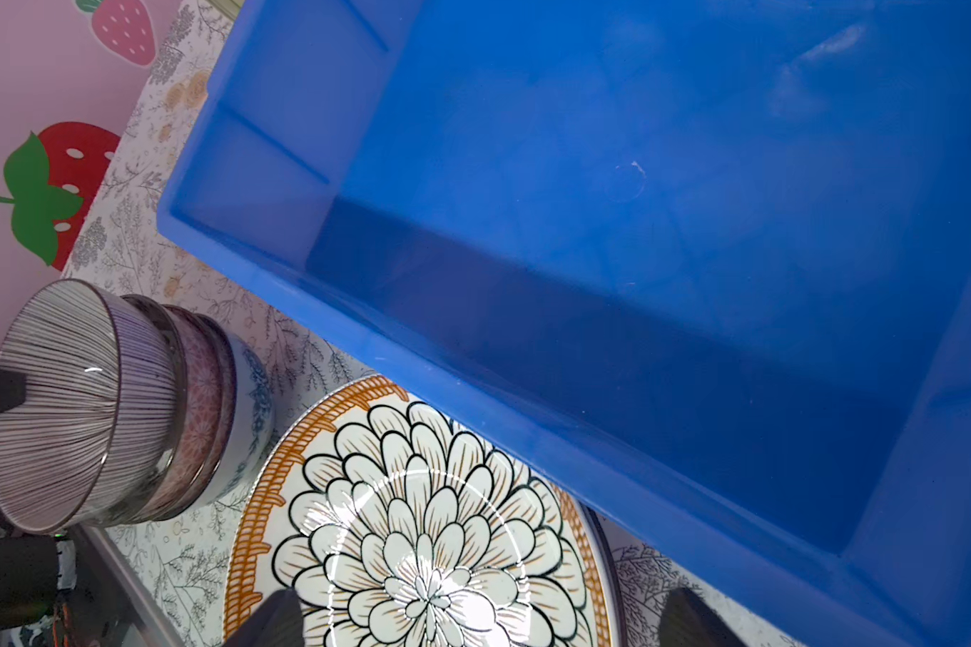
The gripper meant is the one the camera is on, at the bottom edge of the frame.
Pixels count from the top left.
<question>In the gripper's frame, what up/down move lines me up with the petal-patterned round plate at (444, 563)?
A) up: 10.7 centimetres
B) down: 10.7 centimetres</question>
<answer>B) down: 10.7 centimetres</answer>
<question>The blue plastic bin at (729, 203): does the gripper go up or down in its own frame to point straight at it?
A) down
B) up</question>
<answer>B) up</answer>
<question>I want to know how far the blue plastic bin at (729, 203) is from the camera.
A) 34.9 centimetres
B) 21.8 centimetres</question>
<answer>B) 21.8 centimetres</answer>
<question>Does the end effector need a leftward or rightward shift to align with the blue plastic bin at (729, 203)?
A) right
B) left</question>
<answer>A) right</answer>
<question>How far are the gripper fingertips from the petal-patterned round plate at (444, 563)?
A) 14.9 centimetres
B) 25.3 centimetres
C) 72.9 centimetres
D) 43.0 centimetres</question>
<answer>A) 14.9 centimetres</answer>
